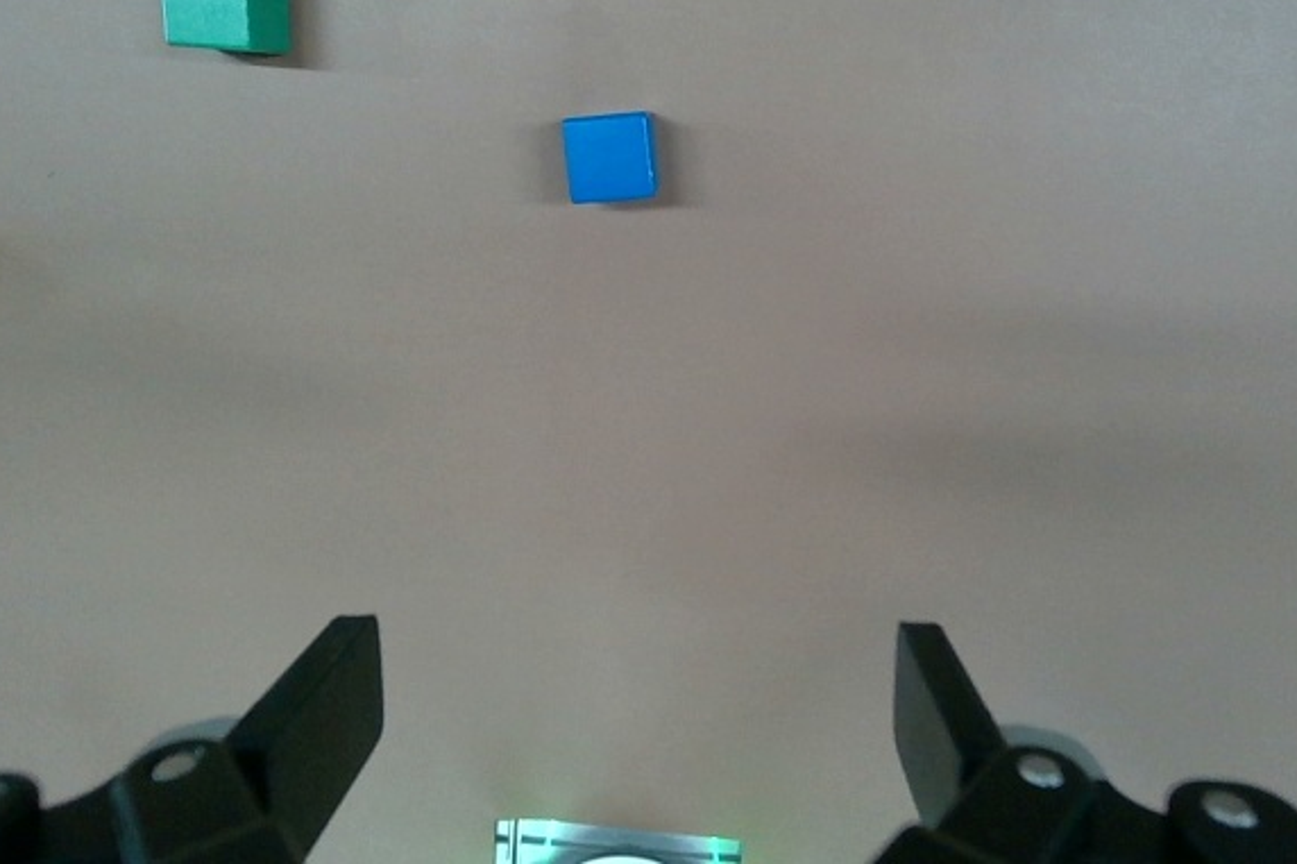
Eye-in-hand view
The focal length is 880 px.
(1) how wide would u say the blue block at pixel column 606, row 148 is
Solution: That'd be about 5.0 cm.
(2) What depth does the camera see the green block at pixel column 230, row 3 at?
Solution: The camera is 48.6 cm from the green block at pixel column 230, row 3.
